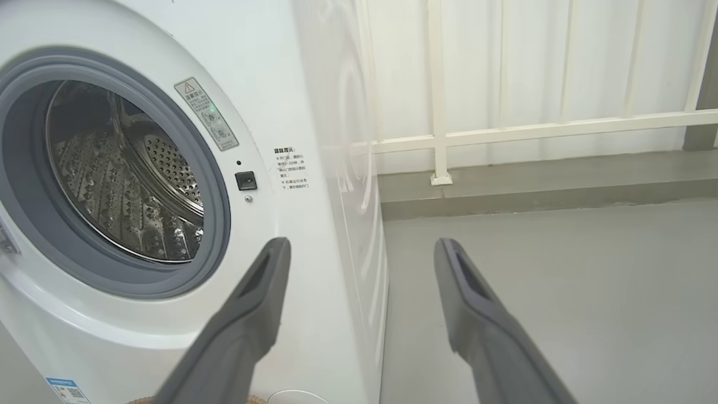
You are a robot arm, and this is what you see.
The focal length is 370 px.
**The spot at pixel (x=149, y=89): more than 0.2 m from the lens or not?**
yes

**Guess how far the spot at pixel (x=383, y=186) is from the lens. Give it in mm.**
1267 mm

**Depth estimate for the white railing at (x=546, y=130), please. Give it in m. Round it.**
1.14 m

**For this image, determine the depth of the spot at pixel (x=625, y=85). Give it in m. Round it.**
1.13 m

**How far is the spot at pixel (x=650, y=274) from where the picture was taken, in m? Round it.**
0.81 m

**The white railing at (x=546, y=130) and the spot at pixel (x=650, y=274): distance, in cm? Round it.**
51 cm

